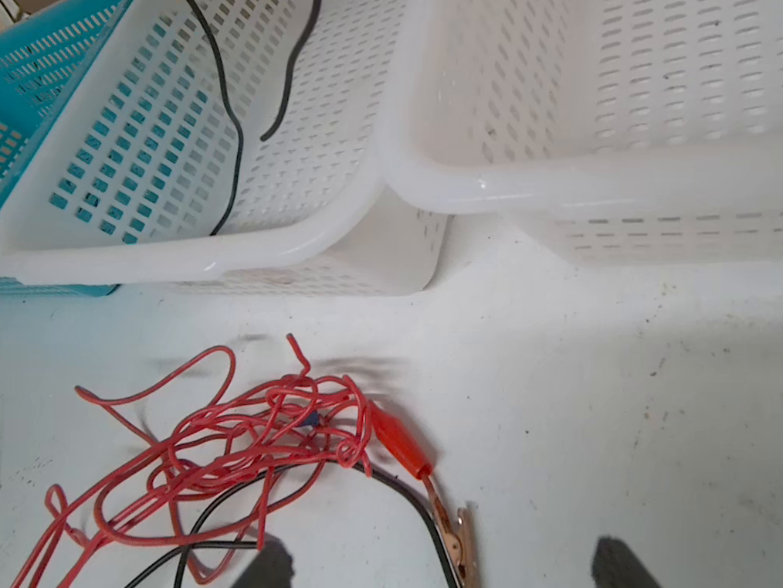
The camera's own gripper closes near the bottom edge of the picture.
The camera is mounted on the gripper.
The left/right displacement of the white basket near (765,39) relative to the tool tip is 0.154m right.
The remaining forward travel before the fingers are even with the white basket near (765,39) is 0.200m.
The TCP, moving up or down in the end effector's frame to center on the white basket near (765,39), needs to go 0.071m up.
